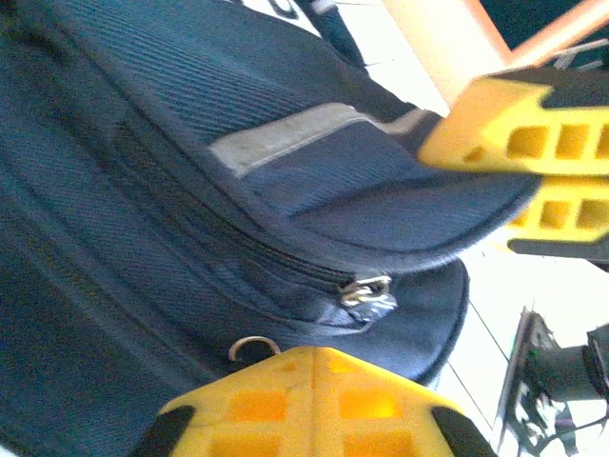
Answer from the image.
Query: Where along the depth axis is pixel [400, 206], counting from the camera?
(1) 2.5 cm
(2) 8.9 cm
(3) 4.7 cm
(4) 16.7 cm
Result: 2
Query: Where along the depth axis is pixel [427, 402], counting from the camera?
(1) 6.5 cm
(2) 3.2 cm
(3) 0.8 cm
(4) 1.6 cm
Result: 1
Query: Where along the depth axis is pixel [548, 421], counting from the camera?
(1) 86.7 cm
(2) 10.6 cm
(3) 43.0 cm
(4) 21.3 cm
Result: 3
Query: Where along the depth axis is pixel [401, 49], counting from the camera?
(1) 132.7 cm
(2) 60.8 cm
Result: 2
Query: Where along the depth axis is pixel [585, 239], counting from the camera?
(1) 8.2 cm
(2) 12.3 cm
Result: 2
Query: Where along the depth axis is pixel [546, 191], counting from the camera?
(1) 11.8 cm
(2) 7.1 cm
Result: 1
